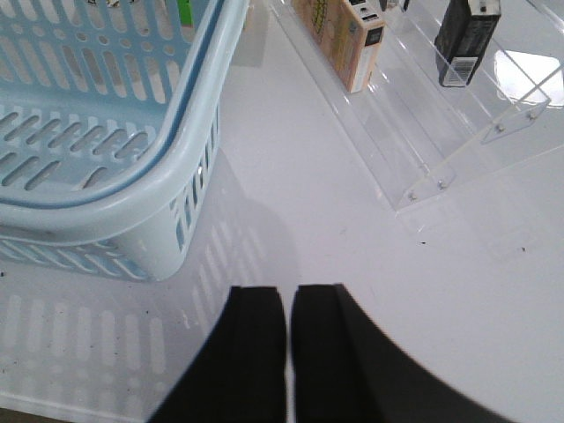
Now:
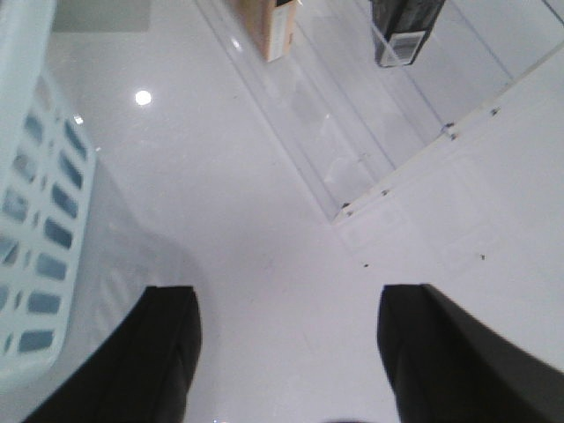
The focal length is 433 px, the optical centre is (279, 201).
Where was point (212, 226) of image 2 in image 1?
[300, 201]
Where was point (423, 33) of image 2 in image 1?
[476, 58]
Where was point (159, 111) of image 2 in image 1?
[265, 119]
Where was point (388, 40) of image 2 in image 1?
[450, 62]
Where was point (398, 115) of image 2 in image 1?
[452, 140]
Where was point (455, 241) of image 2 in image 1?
[499, 235]
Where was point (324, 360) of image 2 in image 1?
[385, 311]
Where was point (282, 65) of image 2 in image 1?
[360, 97]
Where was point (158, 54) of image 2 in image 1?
[268, 82]
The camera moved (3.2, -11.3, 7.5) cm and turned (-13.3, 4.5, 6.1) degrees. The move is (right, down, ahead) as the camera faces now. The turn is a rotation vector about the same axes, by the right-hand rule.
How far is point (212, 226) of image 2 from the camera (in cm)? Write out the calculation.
In image 1: (300, 201)
Lens distortion: small
With the camera's turn undone = (300, 201) rotated by (13.3, -4.5, -6.1) degrees = (260, 98)
Disparity in y = 98 - 226 = -128 px
Pixels from centre = 98 - 201 = -103 px
Depth = (focal length × move down - pixels from centre × move ahead) / disparity = (433 × (-11.3) - (-103) × 7.5) / (-128) = (-4892.9 - (-772.5)) / (-128) = -4120.4 / (-128) = 32.2 cm
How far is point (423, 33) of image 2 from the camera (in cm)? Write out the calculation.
In image 1: (476, 58)
Lens distortion: small
With the camera's turn undone = (476, 58) rotated by (13.3, -4.5, -6.1) degrees = (434, -79)
Disparity in y = -79 - 33 = -112 px
Pixels from centre = -79 - 201 = -280 px
Depth = (focal length × move down - pixels from centre × move ahead) / disparity = (433 × (-11.3) - (-280) × 7.5) / (-112) = (-4892.9 - (-2100)) / (-112) = -2792.9 / (-112) = 24.9 cm
